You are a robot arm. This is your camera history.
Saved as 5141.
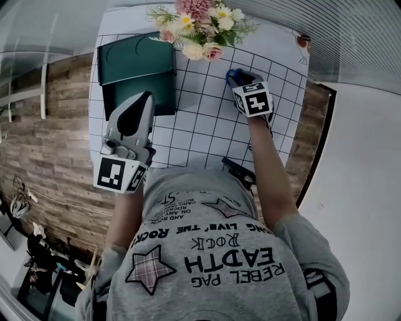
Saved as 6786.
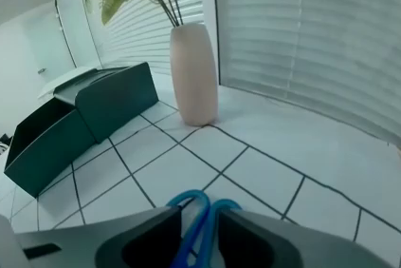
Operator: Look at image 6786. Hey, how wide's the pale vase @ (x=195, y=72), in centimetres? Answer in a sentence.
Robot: That'd be about 5.7 centimetres.
